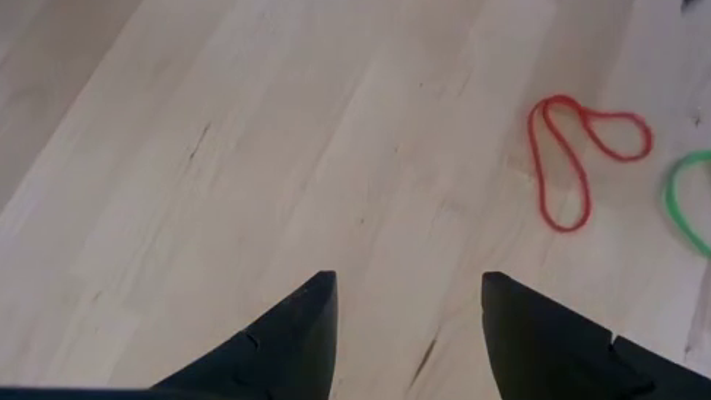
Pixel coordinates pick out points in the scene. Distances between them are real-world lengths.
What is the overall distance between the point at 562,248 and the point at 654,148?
9.4cm

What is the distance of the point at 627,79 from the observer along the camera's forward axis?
307 mm

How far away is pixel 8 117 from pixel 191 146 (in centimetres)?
10.2

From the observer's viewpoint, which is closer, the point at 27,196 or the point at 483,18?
the point at 27,196

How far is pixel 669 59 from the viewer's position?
0.315m

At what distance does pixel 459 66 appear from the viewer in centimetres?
29.7

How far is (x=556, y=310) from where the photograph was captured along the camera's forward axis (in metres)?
0.084

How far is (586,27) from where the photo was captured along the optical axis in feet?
1.030

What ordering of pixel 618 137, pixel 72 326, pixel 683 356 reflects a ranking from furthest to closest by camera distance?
1. pixel 618 137
2. pixel 683 356
3. pixel 72 326

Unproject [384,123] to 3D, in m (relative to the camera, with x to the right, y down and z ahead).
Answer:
(0.017, -0.045, 0.283)

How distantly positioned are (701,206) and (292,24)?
276 mm

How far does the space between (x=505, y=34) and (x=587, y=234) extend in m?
0.136

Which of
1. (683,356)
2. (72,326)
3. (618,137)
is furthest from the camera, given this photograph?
(618,137)

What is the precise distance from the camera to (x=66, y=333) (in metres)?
0.237

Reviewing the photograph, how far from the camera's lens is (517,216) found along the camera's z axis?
27.7 centimetres

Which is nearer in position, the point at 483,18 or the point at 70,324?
the point at 70,324

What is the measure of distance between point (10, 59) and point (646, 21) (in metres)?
0.399

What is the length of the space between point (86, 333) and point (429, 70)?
243 millimetres

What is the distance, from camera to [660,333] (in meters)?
0.269

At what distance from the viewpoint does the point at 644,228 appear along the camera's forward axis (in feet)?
0.930

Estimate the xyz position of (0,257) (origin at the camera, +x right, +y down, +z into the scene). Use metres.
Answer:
(-0.185, 0.030, 0.242)

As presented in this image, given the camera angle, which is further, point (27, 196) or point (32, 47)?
point (32, 47)

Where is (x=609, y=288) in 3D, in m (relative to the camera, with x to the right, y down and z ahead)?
(0.147, 0.051, 0.272)
